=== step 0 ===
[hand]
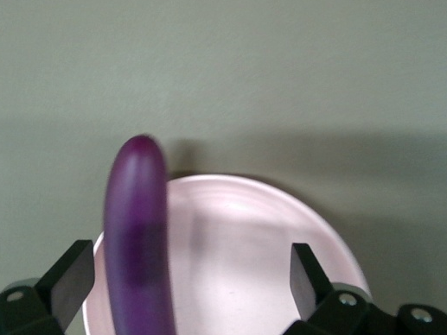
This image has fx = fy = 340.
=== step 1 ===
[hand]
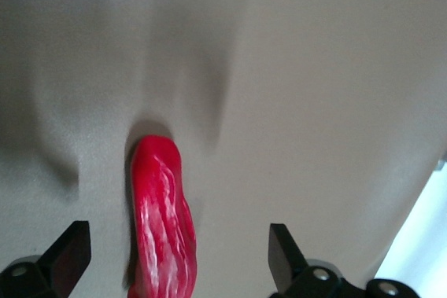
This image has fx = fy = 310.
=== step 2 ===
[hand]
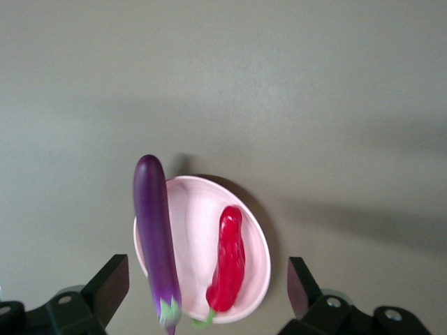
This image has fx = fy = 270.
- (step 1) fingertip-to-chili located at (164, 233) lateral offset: 0.7 centimeters to the left
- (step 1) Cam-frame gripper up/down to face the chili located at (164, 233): up
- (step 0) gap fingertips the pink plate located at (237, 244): 8.3 centimeters
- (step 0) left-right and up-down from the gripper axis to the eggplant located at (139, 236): 3.2 centimeters to the left, 0.3 centimeters up
